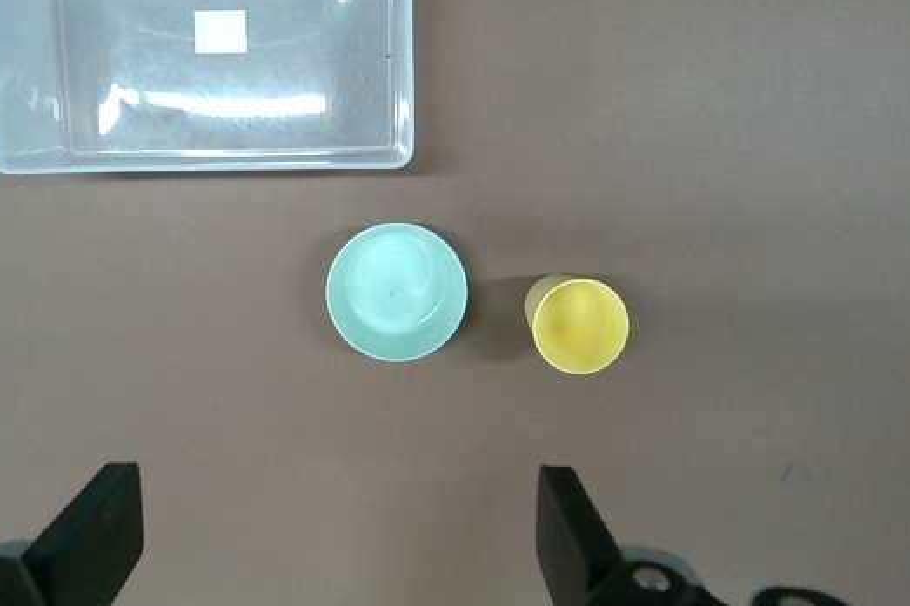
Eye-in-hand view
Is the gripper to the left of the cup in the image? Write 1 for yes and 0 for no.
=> 1
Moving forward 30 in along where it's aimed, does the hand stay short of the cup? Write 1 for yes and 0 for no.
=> 0
